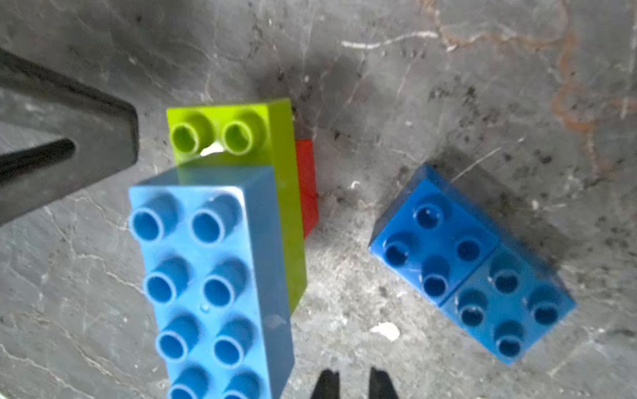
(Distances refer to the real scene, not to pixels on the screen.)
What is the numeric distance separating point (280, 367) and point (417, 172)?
74 mm

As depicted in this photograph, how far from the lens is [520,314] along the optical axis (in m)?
0.118

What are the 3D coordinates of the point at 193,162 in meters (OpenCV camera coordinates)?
(-0.036, -0.010, 0.112)

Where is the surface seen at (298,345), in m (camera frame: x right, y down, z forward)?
(-0.008, 0.061, 0.172)

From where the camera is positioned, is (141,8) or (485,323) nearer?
(485,323)

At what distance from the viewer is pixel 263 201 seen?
0.101 m

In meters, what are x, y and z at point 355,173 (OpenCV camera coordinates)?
(0.015, -0.009, 0.139)

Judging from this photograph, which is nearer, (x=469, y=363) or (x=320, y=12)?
(x=320, y=12)

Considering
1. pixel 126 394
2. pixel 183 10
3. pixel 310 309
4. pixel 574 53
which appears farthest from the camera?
pixel 126 394

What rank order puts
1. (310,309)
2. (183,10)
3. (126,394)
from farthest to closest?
(126,394)
(310,309)
(183,10)

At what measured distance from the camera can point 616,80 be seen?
4.10 inches

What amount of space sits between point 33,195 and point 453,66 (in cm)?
13.0

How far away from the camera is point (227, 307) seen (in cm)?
9.8

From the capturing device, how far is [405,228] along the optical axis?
0.120 meters

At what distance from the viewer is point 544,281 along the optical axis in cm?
11.2

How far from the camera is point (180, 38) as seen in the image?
0.141 meters

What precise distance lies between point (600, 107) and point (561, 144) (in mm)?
15

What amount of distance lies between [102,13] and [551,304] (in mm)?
188

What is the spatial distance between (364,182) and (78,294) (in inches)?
6.18

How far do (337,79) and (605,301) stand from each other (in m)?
0.126

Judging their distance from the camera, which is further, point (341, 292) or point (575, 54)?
point (341, 292)

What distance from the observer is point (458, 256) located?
0.369 ft

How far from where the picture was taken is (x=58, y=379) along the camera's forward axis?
22.6 cm
